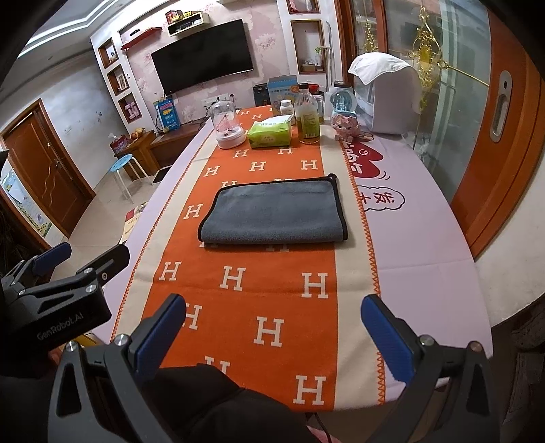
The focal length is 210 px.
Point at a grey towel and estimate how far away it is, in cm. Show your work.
Pixel: (290, 211)
Edges: (207, 214), (341, 207)
Size in the image = sqrt((341 - 207)**2 + (214 - 207)**2) = 134 px
Real size ~ 29.8 cm
Distance = focal length * real size / size in the image = 210 * 29.8 / 134 = 46.7 cm
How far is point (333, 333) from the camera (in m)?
0.286
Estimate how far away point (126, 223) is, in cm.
84.2
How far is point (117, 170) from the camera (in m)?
1.714
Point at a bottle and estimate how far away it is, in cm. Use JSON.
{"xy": [307, 120], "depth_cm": 56.0}
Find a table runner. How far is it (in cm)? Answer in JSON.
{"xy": [273, 314], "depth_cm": 32.2}
